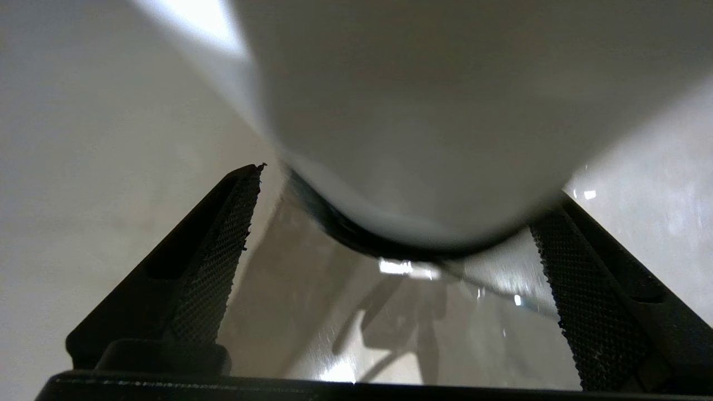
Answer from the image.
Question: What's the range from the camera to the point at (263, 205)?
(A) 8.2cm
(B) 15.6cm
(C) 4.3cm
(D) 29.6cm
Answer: D

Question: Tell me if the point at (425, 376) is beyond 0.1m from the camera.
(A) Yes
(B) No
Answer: A

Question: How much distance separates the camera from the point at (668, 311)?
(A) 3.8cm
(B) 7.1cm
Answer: B

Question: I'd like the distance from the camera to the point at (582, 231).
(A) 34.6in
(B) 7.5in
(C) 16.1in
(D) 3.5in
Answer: D

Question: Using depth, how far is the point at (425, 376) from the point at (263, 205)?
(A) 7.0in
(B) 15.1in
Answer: A

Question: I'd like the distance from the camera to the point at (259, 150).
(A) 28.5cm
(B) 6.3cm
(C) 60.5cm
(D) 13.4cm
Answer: A

